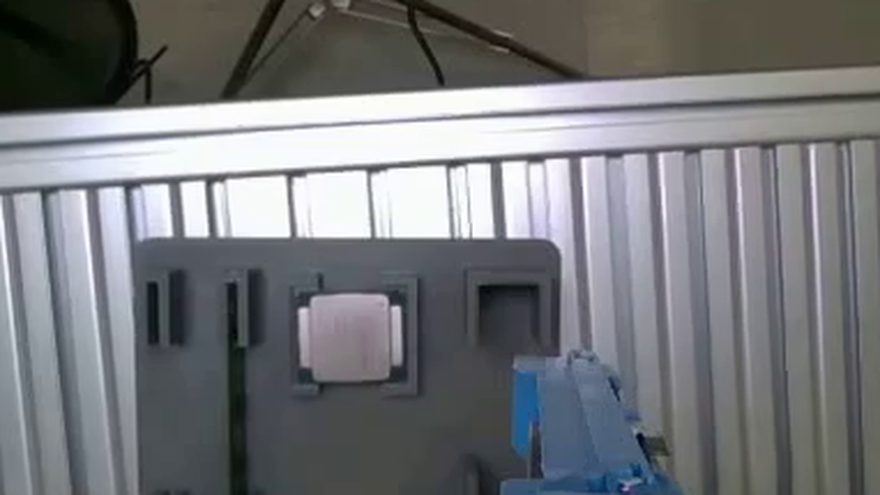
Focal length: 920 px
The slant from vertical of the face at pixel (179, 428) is 84 degrees.
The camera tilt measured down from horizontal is 89 degrees.
